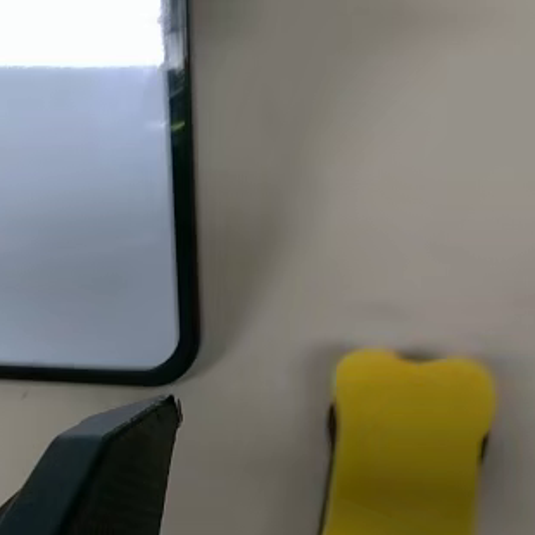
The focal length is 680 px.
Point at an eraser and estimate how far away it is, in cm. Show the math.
Location: (397, 523)
Opposite edges: (323, 521), (473, 534)
Apparent size = √((473 − 323)² + (534 − 521)²) = 151 px
True size ≈ 3.1 cm
Depth = focal length × true size / apparent size = 680 × 3.1 / 151 = 14.0 cm
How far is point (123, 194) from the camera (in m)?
0.14
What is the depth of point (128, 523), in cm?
8.1
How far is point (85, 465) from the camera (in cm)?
7.1
